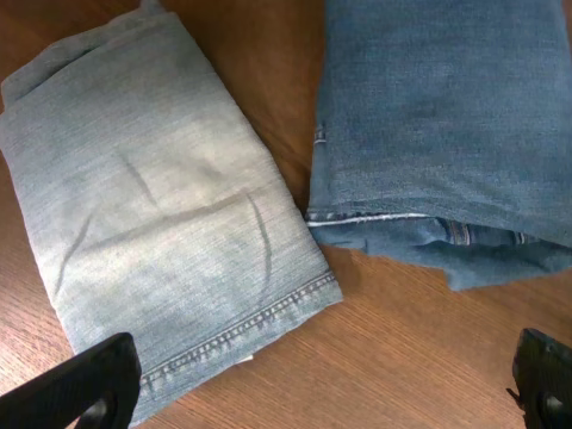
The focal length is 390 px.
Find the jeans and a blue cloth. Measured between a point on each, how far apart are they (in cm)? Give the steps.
Jeans: at (179, 257), depth ~ 24.6 cm
Blue cloth: at (452, 190), depth ~ 24.1 cm
Gap in the image plane ~ 17.7 cm
Depth gap = 24.6 - 24.1 = 0.5 cm
Straight-line distance = sqrt(gap in the image plane**2 + depth gap**2) = sqrt(17.7**2 + 0.5**2) = 17.7 cm
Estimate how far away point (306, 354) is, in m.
0.279
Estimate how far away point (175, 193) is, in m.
0.255
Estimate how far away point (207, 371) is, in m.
0.237
